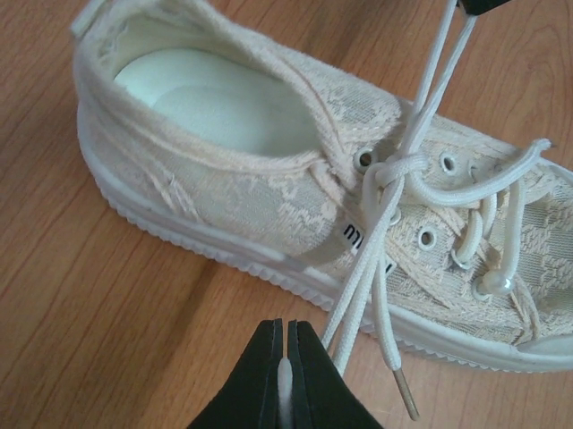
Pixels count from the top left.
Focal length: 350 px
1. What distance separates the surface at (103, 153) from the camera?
about 4.2 inches
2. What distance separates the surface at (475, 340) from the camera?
about 5.0 inches
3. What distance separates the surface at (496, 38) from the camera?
about 8.5 inches
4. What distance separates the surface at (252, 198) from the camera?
about 4.2 inches
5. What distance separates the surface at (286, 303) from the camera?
about 6.3 inches
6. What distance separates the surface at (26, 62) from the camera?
about 6.4 inches
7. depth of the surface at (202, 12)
about 3.7 inches
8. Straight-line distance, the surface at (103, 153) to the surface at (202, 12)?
about 2.0 inches
